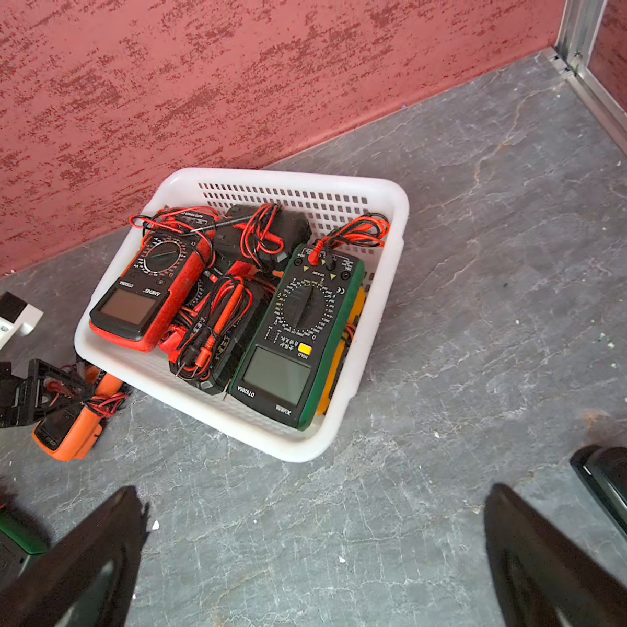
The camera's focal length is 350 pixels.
gripper move toward the basket seen at (278, 178) - left: 1 inch, then up: 1 inch, then forward: 15 inches
